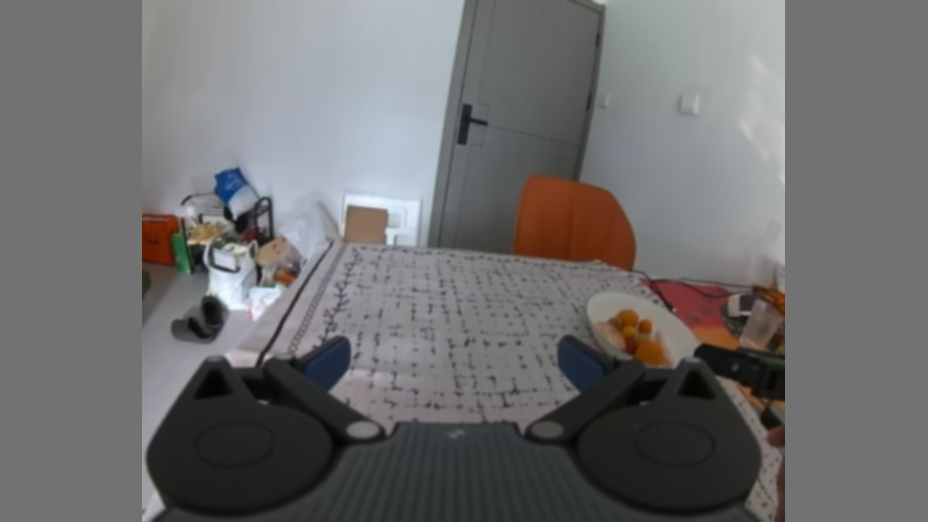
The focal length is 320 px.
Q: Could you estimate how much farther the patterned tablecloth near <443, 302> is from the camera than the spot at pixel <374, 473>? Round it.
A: 42cm
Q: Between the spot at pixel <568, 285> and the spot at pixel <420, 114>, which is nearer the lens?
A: The spot at pixel <568, 285>
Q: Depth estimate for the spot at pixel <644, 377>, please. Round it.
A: 8cm
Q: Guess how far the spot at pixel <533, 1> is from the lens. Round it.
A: 138cm
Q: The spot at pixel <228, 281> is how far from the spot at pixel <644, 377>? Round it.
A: 182cm
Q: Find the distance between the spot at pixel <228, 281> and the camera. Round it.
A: 134cm
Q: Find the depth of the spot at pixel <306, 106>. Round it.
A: 149cm
